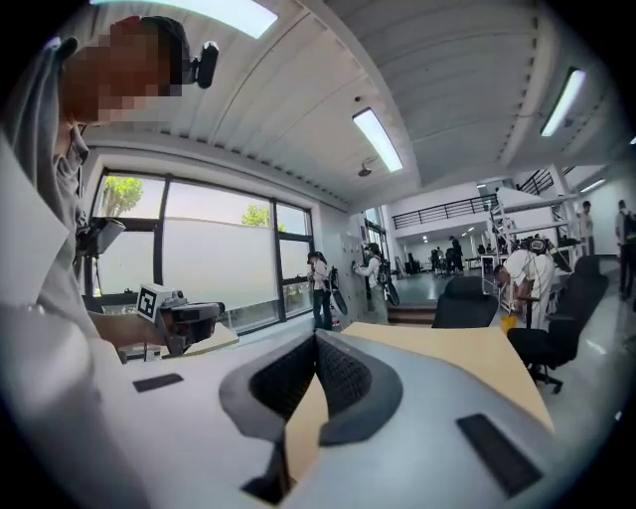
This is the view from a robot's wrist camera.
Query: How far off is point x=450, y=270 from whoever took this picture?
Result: roughly 14.7 feet
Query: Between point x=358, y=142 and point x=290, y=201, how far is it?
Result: roughly 5.2 feet
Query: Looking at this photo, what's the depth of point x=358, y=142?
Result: roughly 5.9 feet
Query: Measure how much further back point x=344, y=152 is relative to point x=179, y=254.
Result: roughly 1.6 feet
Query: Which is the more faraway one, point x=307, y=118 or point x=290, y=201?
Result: point x=290, y=201
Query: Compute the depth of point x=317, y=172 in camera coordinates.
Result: roughly 8.1 feet
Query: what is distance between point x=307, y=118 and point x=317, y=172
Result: roughly 3.7 feet
